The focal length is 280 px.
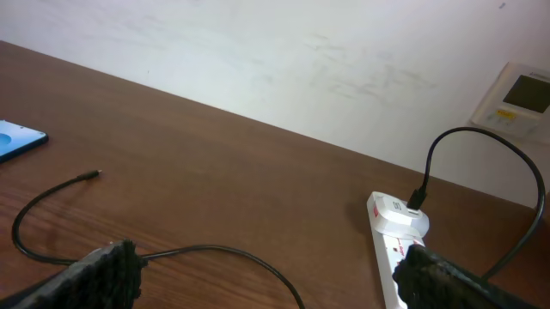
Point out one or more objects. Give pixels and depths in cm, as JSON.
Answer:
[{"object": "white wall panel", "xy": [516, 98], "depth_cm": 52.1}]

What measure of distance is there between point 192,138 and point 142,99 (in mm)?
171

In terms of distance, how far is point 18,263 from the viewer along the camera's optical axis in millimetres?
236

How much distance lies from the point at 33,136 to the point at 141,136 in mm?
136

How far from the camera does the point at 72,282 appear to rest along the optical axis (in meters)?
0.066

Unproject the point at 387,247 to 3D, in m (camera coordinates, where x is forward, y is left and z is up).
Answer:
(0.338, -0.140, -0.115)

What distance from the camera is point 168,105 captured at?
0.583 m

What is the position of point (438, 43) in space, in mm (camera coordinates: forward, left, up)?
(513, -309, 205)

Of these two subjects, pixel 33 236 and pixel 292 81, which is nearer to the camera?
pixel 33 236

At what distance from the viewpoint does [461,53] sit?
51.5cm

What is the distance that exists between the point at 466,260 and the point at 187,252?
391 mm

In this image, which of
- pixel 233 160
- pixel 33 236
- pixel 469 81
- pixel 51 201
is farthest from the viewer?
pixel 469 81

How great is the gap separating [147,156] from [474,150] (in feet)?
2.114

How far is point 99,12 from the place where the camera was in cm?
58.1

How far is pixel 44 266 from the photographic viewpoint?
0.239 metres

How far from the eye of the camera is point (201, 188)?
0.382 metres

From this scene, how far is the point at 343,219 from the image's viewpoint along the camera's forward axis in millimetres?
406

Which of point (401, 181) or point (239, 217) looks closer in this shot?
point (239, 217)
